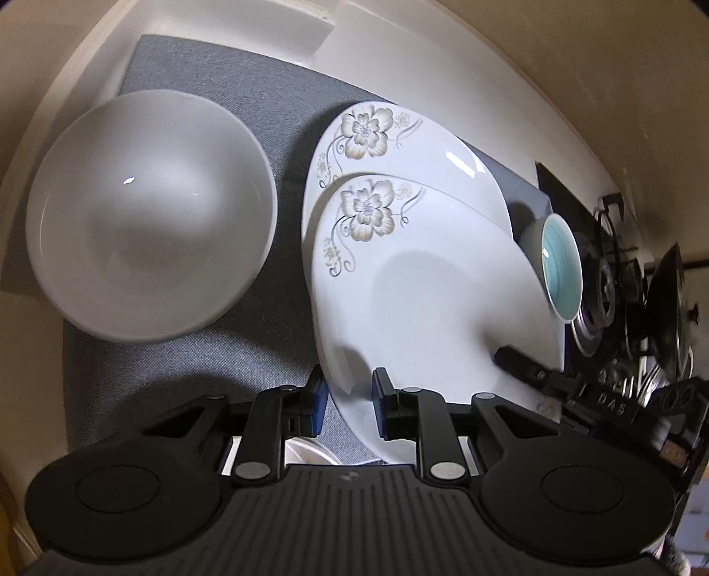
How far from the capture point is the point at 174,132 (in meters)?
0.138

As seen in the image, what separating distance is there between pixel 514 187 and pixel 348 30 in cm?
25.2

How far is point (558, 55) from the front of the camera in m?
0.280

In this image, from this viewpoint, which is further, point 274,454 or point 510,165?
point 510,165

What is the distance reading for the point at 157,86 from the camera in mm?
152

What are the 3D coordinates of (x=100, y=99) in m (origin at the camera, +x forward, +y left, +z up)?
(0.133, 0.151, 0.120)

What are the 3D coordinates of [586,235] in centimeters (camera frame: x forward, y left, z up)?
(48.7, -42.1, 11.0)

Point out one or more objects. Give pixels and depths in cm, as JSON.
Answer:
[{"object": "grey mat", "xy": [199, 363], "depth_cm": 16.5}, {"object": "big white bowl", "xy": [150, 221], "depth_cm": 15.5}, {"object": "white desk", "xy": [443, 89], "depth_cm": 30.5}]

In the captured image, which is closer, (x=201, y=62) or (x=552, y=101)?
(x=201, y=62)

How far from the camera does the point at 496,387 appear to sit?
0.215m

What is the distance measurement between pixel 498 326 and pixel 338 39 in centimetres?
28.0

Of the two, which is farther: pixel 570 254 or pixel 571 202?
pixel 571 202

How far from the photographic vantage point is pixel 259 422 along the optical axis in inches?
3.15

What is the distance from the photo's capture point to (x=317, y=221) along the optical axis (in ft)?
0.585

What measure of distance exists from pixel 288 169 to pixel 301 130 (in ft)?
0.110

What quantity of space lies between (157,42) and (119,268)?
153mm

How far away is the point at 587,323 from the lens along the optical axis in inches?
16.93

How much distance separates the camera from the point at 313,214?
181mm
